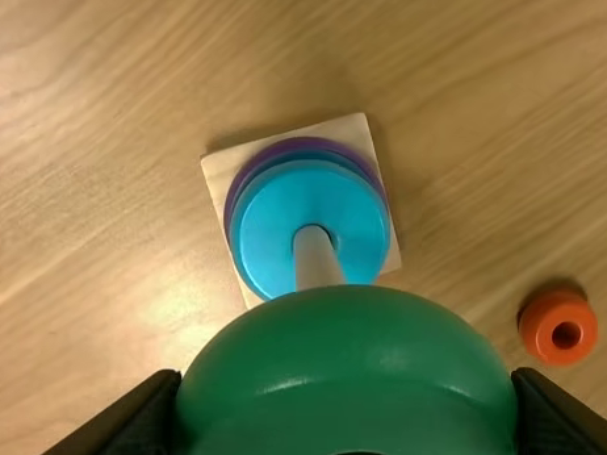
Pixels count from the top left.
The point at (226, 55) lies at roughly 26.1cm from the camera.
The point at (499, 338) lies at roughly 30.0cm from the camera.
The point at (354, 91) lies at roughly 26.7cm from the camera.
The point at (503, 138) lies at roughly 27.6cm from the camera.
